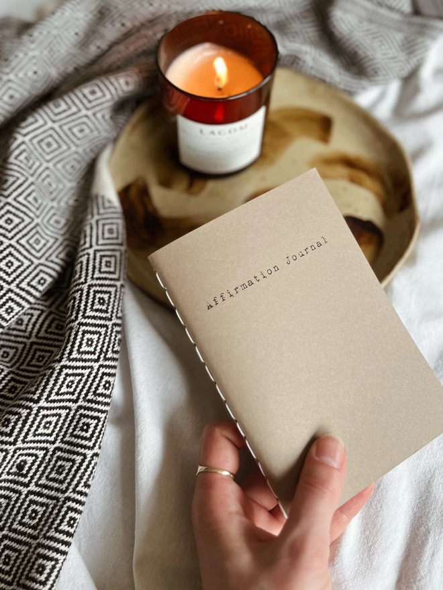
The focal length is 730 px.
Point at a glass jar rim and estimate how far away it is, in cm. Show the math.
Position in the image: (233, 96)
Edges: (156, 65), (278, 54)
Apparent size = sqrt((278 - 156)**2 + (65 - 54)**2) = 122 px
Actual size ~ 8.0 cm
Depth = focal length * actual size / apparent size = 730 * 8.0 / 122 = 47.9 cm
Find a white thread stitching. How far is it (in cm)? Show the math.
Position in the image: (220, 393)
Edges: (154, 269), (286, 516)
Apparent size = sqrt((286 - 154)**2 + (516 - 269)**2) = 280 px
Actual size ~ 16.1 cm
Depth = focal length * actual size / apparent size = 730 * 16.1 / 280 = 42.0 cm
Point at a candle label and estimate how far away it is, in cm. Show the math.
Position in the image: (220, 143)
Edges: (178, 150), (262, 137)
Apparent size = sqrt((262 - 178)**2 + (150 - 137)**2) = 85 px
Actual size ~ 5.9 cm
Depth = focal length * actual size / apparent size = 730 * 5.9 / 85 = 50.7 cm
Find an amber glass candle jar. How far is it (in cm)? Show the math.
Position in the image: (221, 111)
Edges: (217, 11), (217, 173)
Apparent size = 173 - 11 = 162 px
Actual size ~ 11.3 cm
Depth = focal length * actual size / apparent size = 730 * 11.3 / 162 = 50.9 cm
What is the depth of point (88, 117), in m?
0.53
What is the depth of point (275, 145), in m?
0.55
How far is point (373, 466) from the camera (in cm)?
41.5
